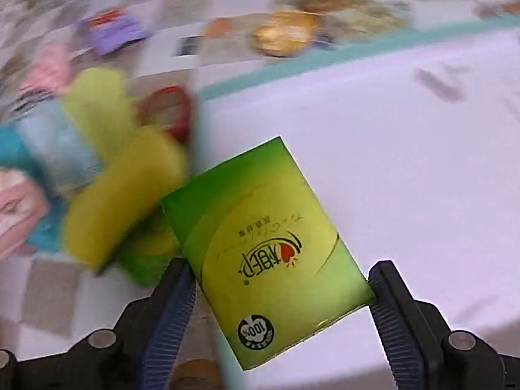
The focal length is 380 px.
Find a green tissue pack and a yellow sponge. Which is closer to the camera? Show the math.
Green tissue pack: pixel (276, 272), depth ≈ 10.6 cm
Yellow sponge: pixel (149, 167), depth ≈ 20.5 cm
Compare the depths: 10.6 < 20.5
Closer: green tissue pack
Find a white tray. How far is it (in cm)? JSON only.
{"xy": [460, 153], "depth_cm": 23.7}
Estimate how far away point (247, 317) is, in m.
0.102
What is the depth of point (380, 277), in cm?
10.3
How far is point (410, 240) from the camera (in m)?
0.218
